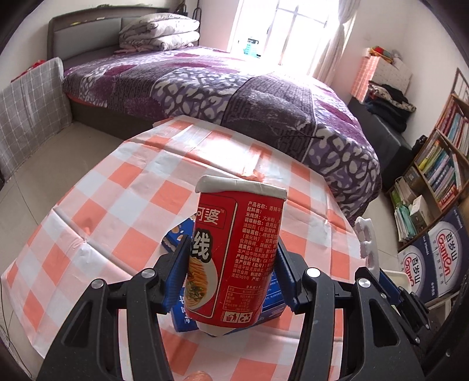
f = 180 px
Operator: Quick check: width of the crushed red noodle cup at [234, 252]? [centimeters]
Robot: 4.7
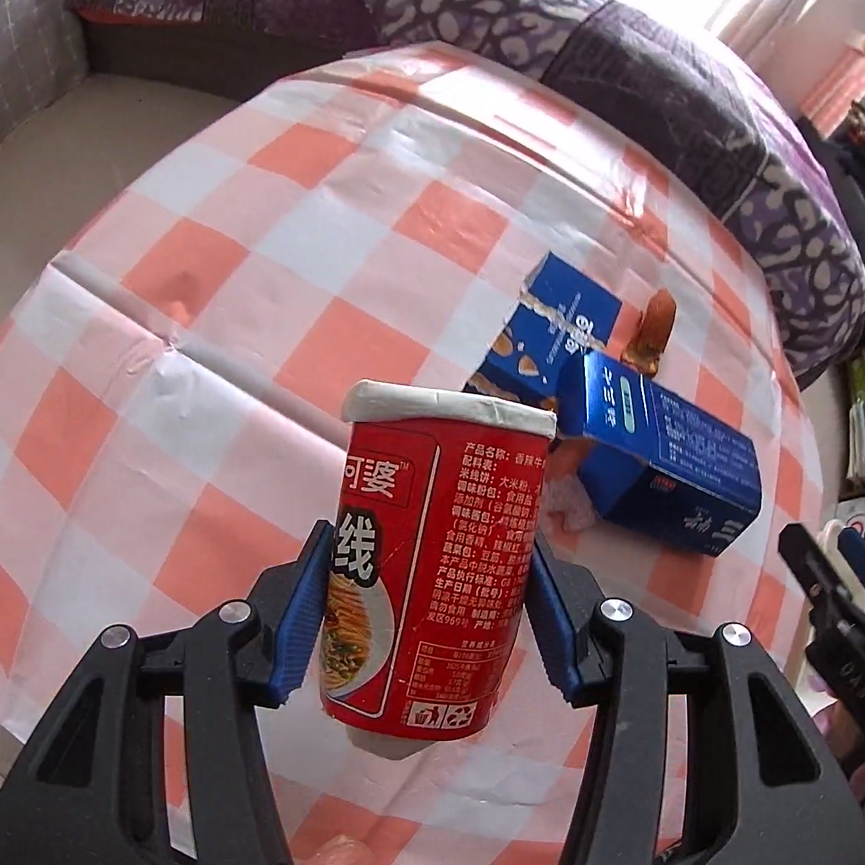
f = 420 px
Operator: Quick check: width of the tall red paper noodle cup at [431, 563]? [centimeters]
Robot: 4.7
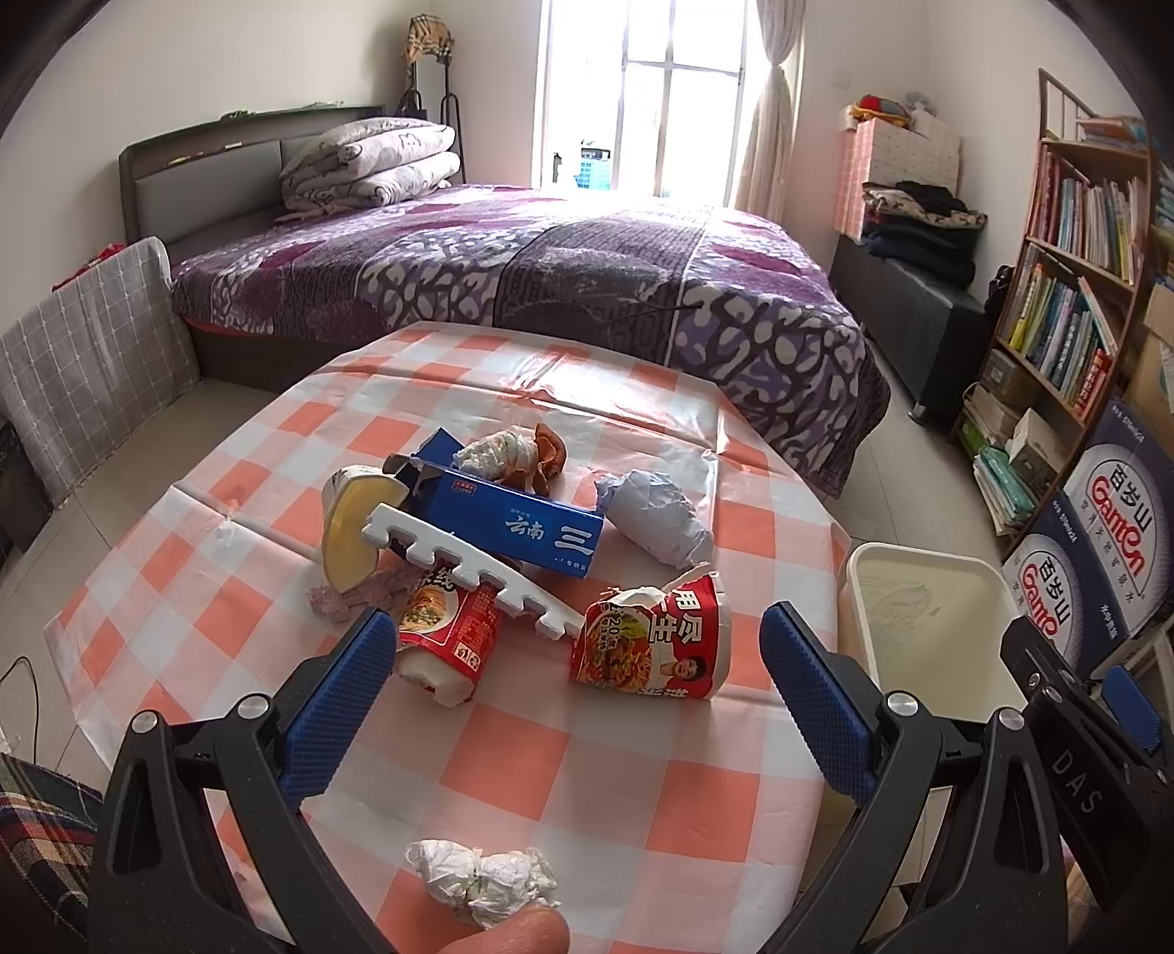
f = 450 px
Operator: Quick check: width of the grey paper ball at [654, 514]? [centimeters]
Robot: 4.8
